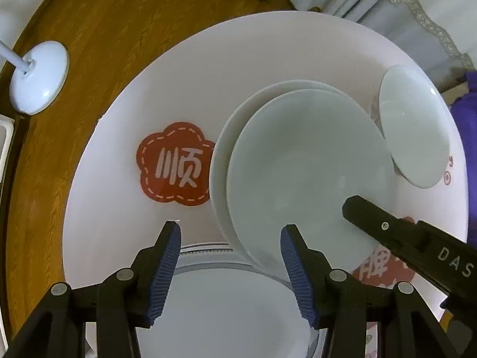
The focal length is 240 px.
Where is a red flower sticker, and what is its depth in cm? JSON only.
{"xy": [174, 158], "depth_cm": 21.2}
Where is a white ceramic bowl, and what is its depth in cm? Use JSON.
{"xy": [310, 150], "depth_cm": 16.7}
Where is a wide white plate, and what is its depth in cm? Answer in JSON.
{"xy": [240, 117], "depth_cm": 15.9}
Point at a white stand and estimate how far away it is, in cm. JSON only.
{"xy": [39, 75], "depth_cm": 79.5}
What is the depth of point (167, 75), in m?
0.222
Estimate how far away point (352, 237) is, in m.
0.154
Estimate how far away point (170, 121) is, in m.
0.217
